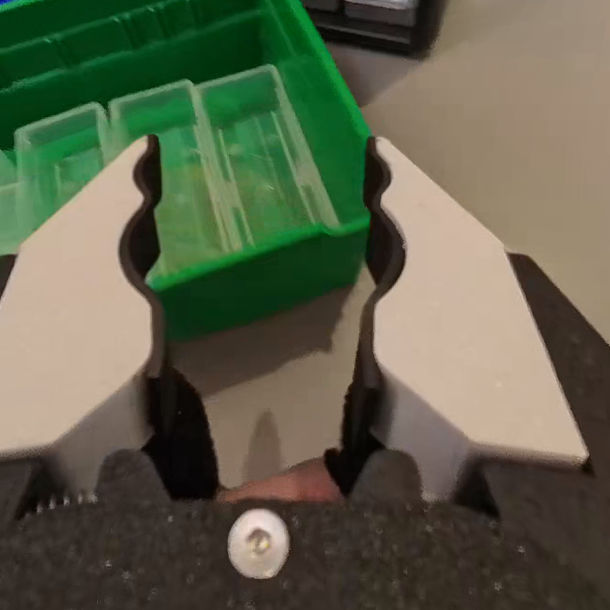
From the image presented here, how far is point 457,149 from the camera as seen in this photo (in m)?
0.330

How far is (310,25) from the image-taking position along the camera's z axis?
0.239 metres

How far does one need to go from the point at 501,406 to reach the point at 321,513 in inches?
1.14

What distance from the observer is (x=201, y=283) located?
0.221m

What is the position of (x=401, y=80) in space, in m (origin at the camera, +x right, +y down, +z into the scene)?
(0.071, -0.167, 0.353)

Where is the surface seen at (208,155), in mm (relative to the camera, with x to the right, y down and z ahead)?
(-64, -100, 318)

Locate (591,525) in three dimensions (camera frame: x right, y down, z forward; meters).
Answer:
(0.030, 0.022, 0.063)

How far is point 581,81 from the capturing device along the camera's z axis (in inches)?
13.49

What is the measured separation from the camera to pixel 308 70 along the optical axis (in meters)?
0.259

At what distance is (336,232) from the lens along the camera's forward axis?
0.714 ft

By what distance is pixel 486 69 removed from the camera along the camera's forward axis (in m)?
0.352

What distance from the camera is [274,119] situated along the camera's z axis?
34.0 cm

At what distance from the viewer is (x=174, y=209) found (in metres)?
0.314
